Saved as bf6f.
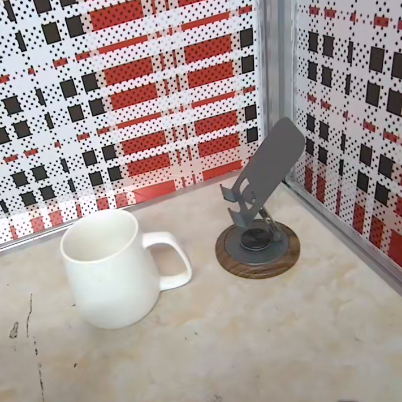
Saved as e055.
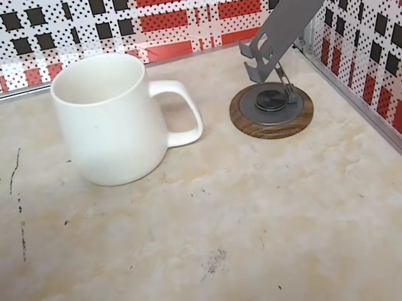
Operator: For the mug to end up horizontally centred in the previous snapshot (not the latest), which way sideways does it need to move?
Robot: right
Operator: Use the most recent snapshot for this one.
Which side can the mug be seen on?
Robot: left
